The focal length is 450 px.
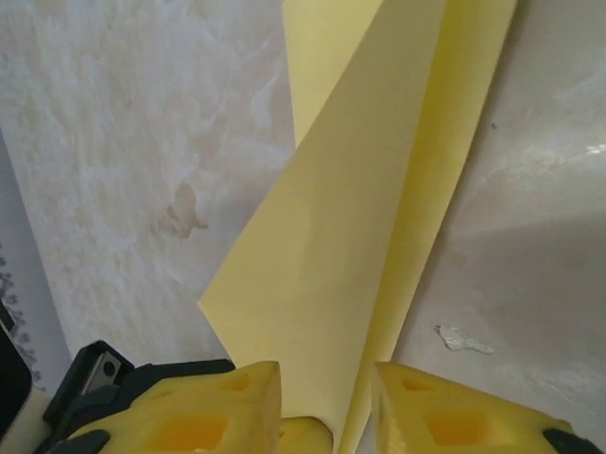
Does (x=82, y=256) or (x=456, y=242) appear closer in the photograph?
(x=456, y=242)

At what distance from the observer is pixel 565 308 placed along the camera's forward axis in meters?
0.097

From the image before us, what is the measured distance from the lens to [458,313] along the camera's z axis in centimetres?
12.0

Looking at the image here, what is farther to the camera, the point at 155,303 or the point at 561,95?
the point at 155,303

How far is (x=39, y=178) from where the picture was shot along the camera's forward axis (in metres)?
0.517

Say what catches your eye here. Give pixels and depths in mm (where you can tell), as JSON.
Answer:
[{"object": "folded paper", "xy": [358, 223]}, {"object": "small white scrap", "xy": [463, 338], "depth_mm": 121}]

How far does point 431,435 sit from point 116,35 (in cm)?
26.2

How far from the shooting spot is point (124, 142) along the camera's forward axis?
281 mm

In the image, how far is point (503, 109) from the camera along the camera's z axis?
0.318ft

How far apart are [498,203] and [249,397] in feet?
0.231

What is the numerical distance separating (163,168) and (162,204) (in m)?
0.023

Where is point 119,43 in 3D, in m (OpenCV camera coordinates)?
(-0.102, -0.102, 0.249)

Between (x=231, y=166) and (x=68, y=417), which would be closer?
(x=68, y=417)

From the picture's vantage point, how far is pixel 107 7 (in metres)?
0.250

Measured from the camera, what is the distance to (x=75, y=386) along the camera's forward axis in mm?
176

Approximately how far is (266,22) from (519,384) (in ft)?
0.441

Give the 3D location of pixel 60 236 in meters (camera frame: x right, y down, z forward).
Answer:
(-0.266, 0.010, 0.502)

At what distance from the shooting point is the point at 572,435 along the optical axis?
62 mm
